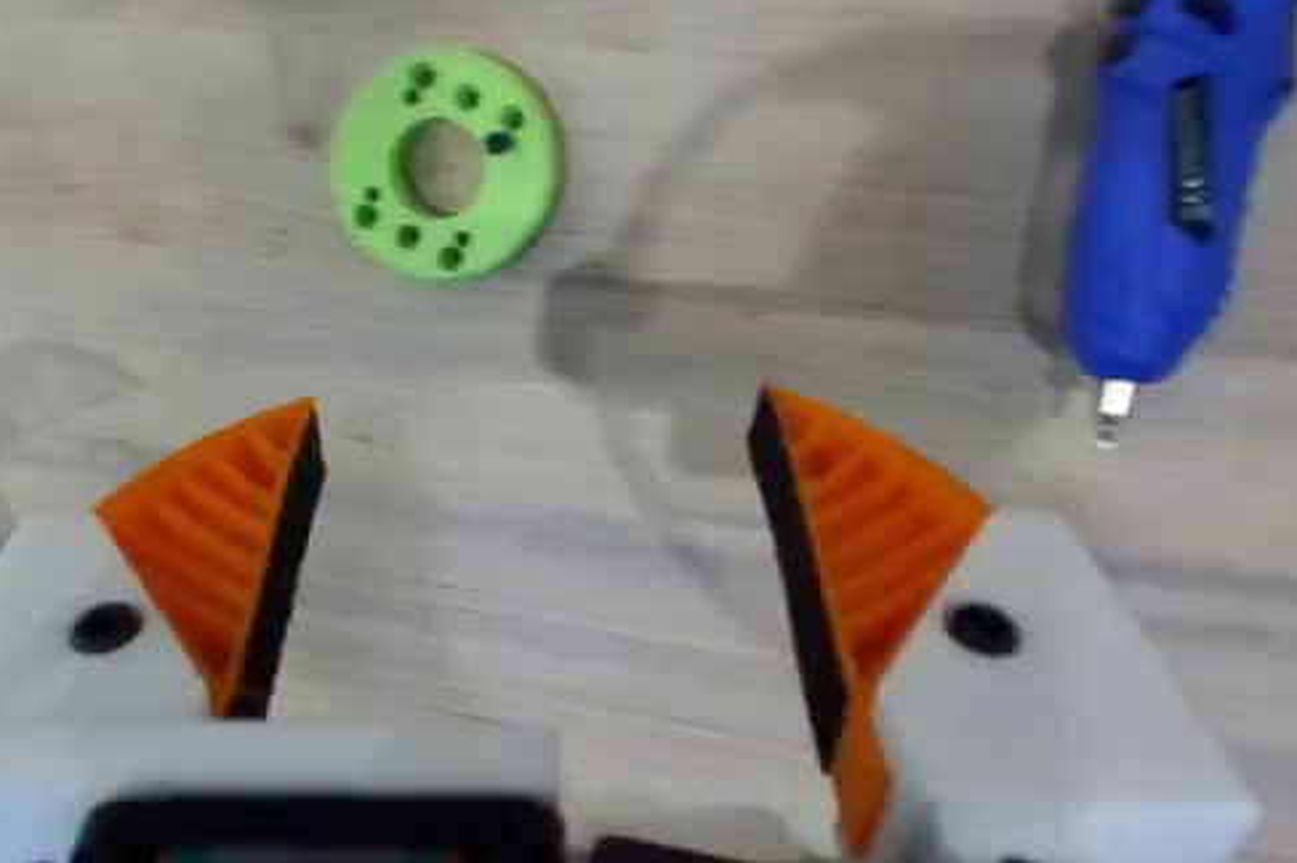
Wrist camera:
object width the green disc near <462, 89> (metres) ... 0.09
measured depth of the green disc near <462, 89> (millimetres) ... 365
